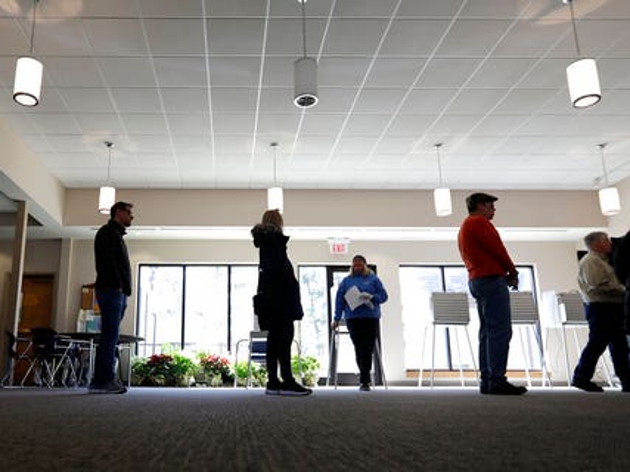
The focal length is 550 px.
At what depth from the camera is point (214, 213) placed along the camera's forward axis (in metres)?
8.11

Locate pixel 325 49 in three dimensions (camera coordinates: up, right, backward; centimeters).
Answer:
(156, 8, -463)

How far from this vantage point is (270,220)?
11.8 ft

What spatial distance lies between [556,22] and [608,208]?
3.56 m

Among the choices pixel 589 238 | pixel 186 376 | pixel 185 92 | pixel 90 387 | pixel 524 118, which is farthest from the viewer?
pixel 186 376

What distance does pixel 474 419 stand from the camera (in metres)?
1.57

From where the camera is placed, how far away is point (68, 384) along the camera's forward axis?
6.95 metres

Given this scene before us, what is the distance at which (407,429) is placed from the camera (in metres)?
1.29

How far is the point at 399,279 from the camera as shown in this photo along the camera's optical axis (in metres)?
8.93

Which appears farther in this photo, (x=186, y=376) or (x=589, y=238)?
(x=186, y=376)

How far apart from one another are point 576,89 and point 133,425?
13.5ft

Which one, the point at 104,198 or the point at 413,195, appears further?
the point at 413,195

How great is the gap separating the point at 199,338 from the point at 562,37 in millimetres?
6245

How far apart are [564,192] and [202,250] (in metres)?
5.69

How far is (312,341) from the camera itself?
8617 mm

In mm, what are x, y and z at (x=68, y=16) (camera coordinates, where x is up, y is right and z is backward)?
(1652, -1855, -3976)

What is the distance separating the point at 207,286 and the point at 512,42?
18.8 ft

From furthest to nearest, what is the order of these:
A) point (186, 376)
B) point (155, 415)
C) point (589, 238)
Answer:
point (186, 376)
point (589, 238)
point (155, 415)

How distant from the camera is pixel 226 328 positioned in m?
8.53

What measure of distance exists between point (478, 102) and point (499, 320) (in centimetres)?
301

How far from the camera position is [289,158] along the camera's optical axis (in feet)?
23.2

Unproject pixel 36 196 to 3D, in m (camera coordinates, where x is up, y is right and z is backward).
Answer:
(0.49, -3.51, -6.61)

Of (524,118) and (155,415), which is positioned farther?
(524,118)
